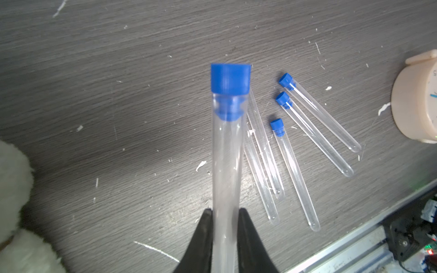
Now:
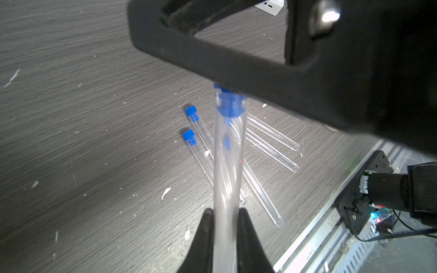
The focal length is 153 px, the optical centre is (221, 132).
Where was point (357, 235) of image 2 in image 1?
[401, 263]
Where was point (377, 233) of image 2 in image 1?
[423, 265]
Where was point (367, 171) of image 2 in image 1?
[436, 196]
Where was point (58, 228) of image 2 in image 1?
[99, 175]
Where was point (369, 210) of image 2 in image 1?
[426, 240]
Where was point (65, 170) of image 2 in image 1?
[107, 120]
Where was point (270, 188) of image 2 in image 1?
[313, 187]
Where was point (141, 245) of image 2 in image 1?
[170, 210]
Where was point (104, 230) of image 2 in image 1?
[138, 188]
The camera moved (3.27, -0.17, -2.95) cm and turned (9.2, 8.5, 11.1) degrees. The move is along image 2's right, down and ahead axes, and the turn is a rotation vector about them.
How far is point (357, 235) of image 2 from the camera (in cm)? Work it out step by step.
Match in image 1: (401, 263)
Lens distortion: small, but non-square pixels can throw off triangulation
Estimated depth: about 28.8 cm
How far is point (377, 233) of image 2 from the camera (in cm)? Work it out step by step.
Match in image 1: (423, 265)
Lens distortion: small, but non-square pixels can throw off triangulation
Estimated depth: about 31.5 cm
